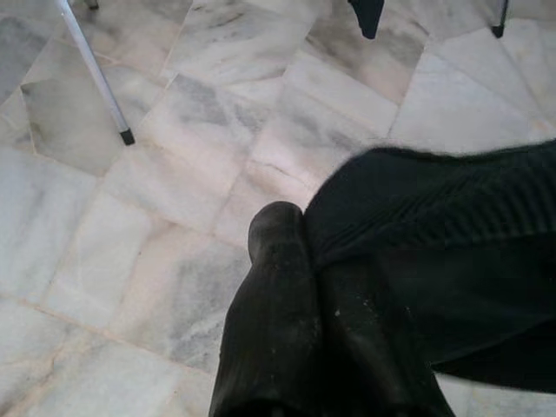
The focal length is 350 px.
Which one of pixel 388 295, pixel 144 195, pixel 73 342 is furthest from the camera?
pixel 144 195

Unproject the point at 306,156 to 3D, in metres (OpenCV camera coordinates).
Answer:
(0.064, -0.130, 0.803)

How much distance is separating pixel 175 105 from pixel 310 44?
1.300 feet

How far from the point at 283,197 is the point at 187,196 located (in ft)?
0.683

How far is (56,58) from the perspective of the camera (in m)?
0.851

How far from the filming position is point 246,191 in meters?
0.760

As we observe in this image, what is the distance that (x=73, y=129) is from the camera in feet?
2.569

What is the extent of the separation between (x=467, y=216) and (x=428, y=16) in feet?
3.710

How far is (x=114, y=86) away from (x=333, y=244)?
0.919m

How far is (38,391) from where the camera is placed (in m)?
0.611

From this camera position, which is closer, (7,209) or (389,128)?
(7,209)

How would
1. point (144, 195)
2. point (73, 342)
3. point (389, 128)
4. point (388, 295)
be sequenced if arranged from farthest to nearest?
point (389, 128)
point (144, 195)
point (73, 342)
point (388, 295)

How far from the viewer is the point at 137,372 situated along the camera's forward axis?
24.92 inches

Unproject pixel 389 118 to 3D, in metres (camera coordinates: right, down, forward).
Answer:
(0.277, -0.236, 0.858)

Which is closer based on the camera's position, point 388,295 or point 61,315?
point 388,295

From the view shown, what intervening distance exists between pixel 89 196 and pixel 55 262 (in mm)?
147

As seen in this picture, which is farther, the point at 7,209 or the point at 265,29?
the point at 265,29

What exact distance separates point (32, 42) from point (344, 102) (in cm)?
80.2

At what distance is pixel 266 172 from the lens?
78.0cm

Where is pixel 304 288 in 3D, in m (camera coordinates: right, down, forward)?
(0.005, 0.013, 0.061)

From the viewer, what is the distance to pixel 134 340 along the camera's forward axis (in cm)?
64.9

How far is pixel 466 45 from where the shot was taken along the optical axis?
96.0 centimetres

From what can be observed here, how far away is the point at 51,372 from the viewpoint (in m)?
0.621
